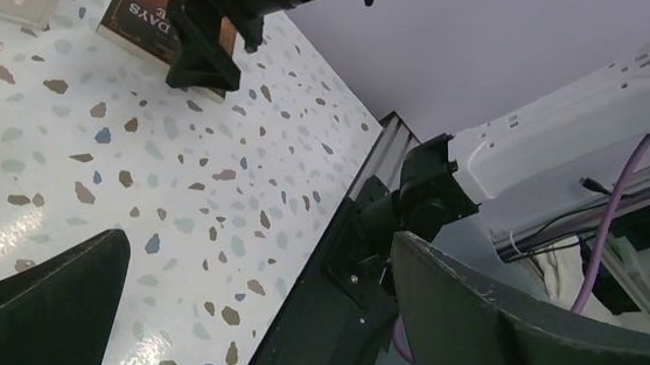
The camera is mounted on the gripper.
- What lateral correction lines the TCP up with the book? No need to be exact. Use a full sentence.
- In the left-right direction, the book is displaced from the claw by 14 centimeters left.
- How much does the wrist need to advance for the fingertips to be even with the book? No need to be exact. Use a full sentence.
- The axial distance from the jaws to the book is 34 centimeters.
